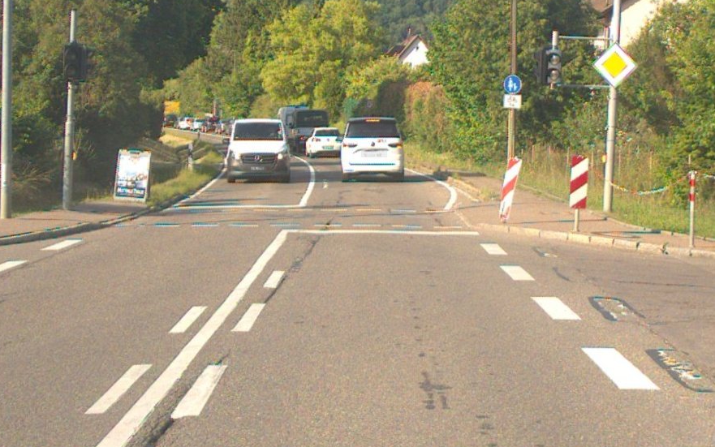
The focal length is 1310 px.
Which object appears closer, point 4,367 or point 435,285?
point 4,367

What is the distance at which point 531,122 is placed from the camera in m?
46.7

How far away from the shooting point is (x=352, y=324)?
34.9ft

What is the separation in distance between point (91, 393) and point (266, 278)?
19.9ft

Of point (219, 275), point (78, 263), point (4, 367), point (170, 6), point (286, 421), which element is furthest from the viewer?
point (170, 6)

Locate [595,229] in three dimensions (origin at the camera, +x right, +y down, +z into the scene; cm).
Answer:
(365, 9, 2012)

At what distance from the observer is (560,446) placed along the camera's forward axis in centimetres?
662

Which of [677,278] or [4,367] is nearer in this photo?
[4,367]

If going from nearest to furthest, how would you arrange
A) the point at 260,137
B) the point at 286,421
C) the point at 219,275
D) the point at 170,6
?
the point at 286,421 < the point at 219,275 < the point at 260,137 < the point at 170,6

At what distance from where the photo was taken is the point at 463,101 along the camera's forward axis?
51203 mm

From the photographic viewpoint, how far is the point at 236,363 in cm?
889

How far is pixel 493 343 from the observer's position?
31.9ft

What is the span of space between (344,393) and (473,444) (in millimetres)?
1421

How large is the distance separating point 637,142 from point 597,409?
28.6 m

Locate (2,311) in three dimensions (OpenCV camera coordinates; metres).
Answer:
(-3.18, 0.75, 11.84)

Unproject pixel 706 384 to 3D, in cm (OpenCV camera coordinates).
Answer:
(216, 94, 815)

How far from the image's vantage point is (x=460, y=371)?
8.57 metres

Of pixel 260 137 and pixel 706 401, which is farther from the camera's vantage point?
pixel 260 137

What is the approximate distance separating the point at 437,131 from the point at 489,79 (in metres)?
16.0

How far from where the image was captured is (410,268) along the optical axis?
15150 millimetres

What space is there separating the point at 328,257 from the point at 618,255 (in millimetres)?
3997

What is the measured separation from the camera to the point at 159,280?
13.9 meters

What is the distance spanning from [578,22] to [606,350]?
129 feet
